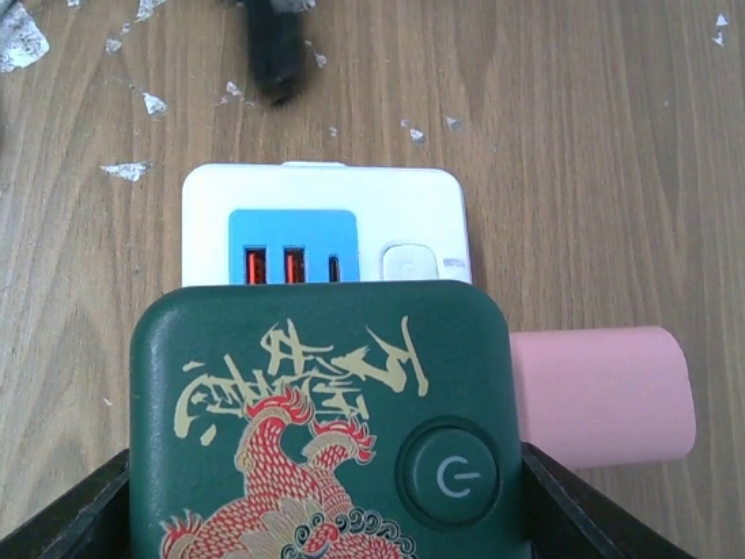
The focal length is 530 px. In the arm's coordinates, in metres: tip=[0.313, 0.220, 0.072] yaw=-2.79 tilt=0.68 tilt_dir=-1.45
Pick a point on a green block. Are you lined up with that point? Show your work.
Green block: at (325, 435)
Where the gripper would land, going straight down: (328, 478)
Gap right in the picture ≈ -0.005 m
Gap up in the picture ≈ 0.009 m
Picture right, in the arm's axes = (cos(yaw), sin(yaw)) = (cos(-2.79), sin(-2.79)) = (-0.939, -0.344)
Picture up, in the arm's axes = (-sin(yaw), cos(yaw)) = (0.344, -0.939)
Move = gap right × picture right + gap up × picture up = -0.005 × (-0.939, -0.344) + 0.009 × (0.344, -0.939) = (0.008, -0.007) m
New position = tip + move = (0.313, 0.220) + (0.008, -0.007) = (0.321, 0.213) m
Distance to move = √(0.008² + (-0.007)²) = 0.011 m
Lined up (within 0.02 m)? 0.011 < 0.02, so yes
